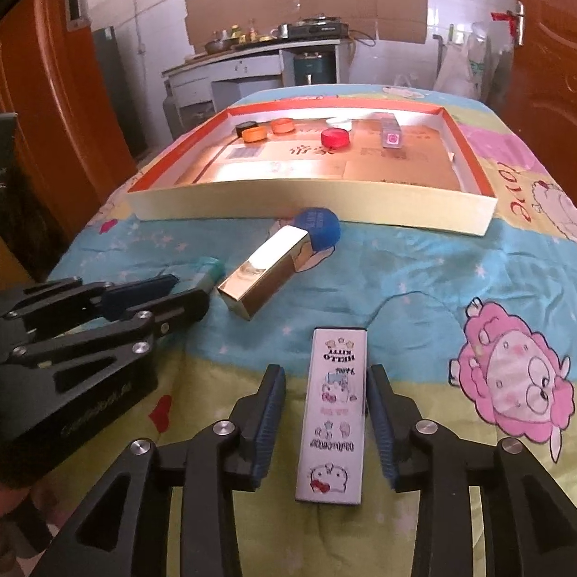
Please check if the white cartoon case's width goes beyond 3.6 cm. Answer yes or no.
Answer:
No.
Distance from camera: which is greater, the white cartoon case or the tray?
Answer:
tray
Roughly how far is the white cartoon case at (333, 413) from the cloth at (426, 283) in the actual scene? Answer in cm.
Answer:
9.1
